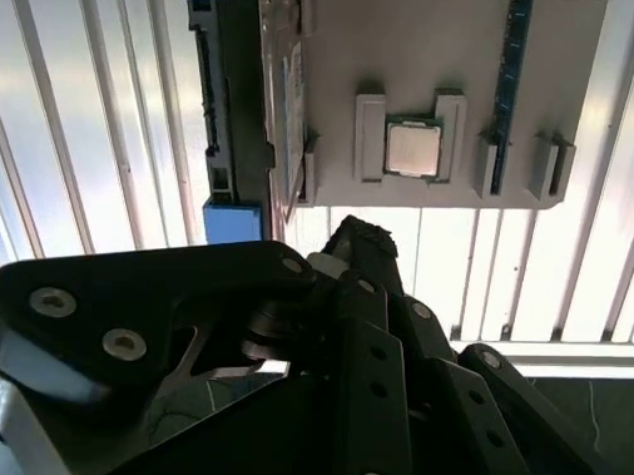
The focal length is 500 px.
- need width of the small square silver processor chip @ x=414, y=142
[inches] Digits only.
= 1.2
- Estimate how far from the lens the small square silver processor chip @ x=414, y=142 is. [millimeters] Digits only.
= 303
